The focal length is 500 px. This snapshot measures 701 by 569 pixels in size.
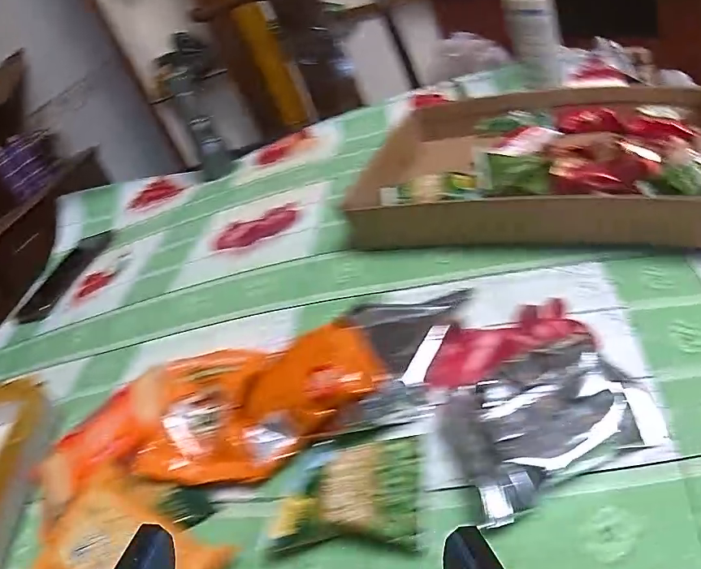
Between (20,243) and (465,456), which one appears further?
(20,243)

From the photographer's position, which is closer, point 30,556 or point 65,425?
point 30,556

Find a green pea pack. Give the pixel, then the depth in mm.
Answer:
[358, 486], 193 mm

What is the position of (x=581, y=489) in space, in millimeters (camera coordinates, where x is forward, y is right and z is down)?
(176, 96, 78)

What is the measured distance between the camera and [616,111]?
395mm

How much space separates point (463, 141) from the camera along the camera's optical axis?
18.57 inches

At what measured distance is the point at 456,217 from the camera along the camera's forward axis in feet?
1.039

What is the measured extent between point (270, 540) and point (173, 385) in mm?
107

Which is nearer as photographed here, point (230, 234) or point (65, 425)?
point (65, 425)

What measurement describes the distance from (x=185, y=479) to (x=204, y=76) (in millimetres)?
1507

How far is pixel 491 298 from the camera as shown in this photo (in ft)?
0.932

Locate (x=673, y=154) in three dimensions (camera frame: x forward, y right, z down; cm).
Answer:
(29.1, 22.4, -10.4)

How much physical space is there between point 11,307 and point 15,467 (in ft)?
4.405

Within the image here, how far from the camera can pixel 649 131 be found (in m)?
0.342

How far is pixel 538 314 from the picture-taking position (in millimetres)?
262

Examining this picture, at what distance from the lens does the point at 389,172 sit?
415 mm

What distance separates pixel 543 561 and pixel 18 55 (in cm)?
208.0

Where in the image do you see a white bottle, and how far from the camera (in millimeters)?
[529,15], 429 millimeters

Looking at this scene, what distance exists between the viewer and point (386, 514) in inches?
7.13
